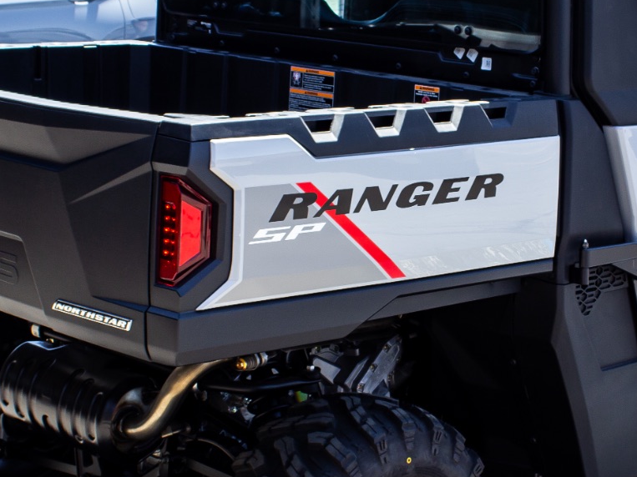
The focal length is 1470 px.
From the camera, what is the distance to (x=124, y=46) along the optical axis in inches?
191

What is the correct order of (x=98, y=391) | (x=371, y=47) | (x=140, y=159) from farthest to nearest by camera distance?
(x=371, y=47), (x=98, y=391), (x=140, y=159)

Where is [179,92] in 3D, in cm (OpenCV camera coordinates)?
(-45, -47, 475)

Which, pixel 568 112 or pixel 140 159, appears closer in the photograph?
pixel 140 159

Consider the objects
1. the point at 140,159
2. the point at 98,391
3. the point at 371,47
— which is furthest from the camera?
the point at 371,47

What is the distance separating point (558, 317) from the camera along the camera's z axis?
362cm

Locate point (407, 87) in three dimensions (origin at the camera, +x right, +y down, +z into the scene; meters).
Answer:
(0.25, -0.42, 4.03)

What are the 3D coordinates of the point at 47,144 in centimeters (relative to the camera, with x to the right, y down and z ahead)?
(-58, -20, 318)

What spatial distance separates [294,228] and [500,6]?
1.12m

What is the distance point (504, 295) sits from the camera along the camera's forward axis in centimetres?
369

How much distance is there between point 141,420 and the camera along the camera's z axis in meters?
3.47

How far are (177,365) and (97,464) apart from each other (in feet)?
2.96

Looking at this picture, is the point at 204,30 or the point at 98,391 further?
the point at 204,30

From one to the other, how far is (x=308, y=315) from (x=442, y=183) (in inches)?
17.5

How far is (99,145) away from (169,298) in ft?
1.18

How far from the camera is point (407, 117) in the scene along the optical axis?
320cm

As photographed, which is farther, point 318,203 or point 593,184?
point 593,184

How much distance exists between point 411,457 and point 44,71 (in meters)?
2.03

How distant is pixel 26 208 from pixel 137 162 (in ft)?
1.33

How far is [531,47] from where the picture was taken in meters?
3.73

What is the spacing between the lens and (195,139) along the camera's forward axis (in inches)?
115

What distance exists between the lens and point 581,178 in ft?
11.8

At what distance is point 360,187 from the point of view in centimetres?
316
